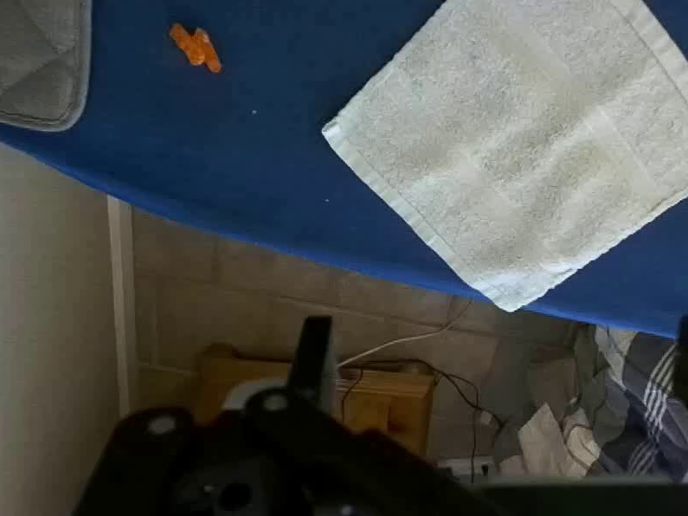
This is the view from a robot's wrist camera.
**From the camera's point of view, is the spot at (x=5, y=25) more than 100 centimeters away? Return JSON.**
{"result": false}

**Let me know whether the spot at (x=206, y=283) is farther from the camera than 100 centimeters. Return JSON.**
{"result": true}

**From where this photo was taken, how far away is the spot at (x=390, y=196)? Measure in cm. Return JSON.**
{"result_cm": 50.3}

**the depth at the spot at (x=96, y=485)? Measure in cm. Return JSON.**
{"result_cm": 9.6}

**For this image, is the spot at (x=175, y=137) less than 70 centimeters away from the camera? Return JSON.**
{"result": true}

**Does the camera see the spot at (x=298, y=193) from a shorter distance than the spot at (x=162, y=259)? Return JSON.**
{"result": true}

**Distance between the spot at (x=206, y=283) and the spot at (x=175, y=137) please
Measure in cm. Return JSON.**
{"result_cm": 120.8}

